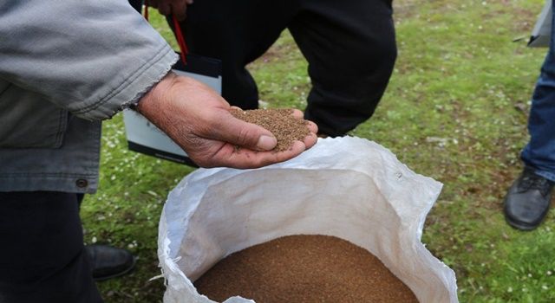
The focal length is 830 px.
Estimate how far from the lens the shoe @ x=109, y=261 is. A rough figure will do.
200 centimetres
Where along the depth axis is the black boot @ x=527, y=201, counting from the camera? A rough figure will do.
215 centimetres
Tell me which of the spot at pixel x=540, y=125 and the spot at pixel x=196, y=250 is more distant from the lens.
the spot at pixel x=540, y=125
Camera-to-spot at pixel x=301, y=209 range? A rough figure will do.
188 centimetres
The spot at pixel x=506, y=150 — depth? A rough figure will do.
248 centimetres
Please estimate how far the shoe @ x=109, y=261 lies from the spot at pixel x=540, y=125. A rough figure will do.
113 centimetres
